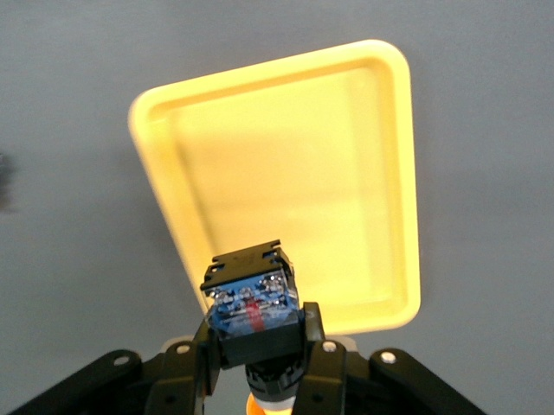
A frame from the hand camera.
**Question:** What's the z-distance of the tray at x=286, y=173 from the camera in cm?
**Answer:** Approximately 36.7 cm

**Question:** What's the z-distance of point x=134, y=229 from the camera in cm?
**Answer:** Approximately 41.0 cm

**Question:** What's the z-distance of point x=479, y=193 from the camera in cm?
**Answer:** Approximately 36.7 cm

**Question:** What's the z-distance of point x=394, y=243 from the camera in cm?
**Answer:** Approximately 39.4 cm

